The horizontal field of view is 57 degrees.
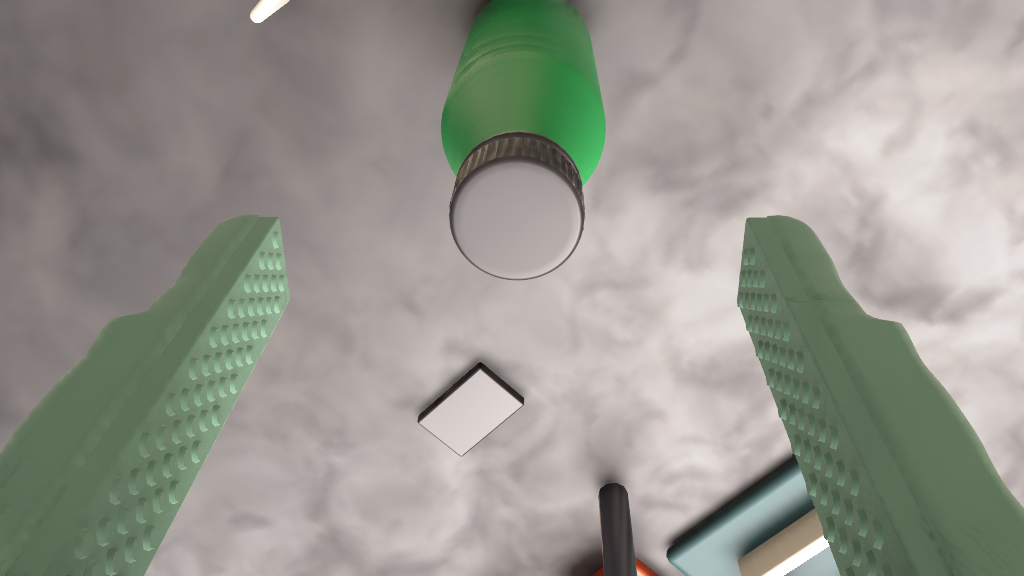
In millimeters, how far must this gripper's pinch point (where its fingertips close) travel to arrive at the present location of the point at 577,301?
178

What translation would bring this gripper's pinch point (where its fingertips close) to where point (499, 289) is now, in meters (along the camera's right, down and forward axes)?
(-0.004, 0.006, 0.174)

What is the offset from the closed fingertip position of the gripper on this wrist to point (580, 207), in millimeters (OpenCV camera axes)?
(13, -10, 9)

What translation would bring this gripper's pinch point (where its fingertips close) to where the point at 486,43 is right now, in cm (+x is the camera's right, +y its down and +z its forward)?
(-0.6, -5.6, 6.6)

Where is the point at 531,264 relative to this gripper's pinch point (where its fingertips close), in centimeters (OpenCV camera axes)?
(0.4, 0.1, 1.4)

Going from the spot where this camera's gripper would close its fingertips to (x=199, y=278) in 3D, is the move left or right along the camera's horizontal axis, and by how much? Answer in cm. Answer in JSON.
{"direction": "left", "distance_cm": 4.7}

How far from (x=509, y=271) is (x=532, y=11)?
0.10m

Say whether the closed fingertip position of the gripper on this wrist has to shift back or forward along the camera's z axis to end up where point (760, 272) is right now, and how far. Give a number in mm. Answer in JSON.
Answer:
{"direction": "back", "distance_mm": 20}

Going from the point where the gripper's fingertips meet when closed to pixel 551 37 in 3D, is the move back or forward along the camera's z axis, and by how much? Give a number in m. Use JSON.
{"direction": "forward", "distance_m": 0.065}

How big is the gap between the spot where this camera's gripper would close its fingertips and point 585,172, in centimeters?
5.5

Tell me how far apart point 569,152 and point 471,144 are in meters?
0.02

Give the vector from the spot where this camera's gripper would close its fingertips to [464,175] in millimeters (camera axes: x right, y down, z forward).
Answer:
(-9, -16, 10)

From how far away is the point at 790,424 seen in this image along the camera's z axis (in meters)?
0.13

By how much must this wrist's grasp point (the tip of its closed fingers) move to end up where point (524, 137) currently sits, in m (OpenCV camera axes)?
(0.003, -0.024, 0.017)

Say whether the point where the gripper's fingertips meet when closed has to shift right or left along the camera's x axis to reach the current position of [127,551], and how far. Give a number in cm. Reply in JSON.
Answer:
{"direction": "left", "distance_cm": 4.3}

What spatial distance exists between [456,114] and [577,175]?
0.04m

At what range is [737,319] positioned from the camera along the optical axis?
0.34 metres

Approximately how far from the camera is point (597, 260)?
33.6cm

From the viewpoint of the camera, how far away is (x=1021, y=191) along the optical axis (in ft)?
1.05

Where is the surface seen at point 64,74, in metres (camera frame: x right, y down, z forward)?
(-0.148, -0.071, 0.311)
